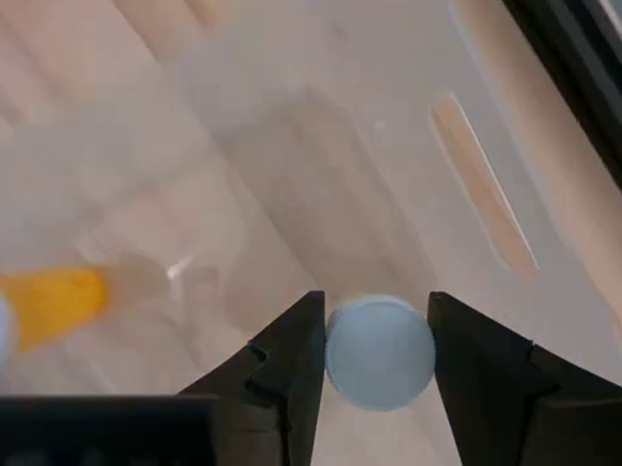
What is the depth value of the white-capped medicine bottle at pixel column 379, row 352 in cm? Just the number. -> 9.2
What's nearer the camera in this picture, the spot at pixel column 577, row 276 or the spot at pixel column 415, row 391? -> spot at pixel column 415, row 391
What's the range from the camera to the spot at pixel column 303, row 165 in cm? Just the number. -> 16.8
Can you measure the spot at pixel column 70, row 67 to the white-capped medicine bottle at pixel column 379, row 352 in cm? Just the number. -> 15.4
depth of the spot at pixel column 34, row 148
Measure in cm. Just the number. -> 16.4
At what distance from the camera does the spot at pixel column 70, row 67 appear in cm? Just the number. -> 16.4
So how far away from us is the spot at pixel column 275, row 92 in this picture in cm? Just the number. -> 16.7
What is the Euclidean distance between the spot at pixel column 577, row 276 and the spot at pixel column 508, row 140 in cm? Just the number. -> 6.7
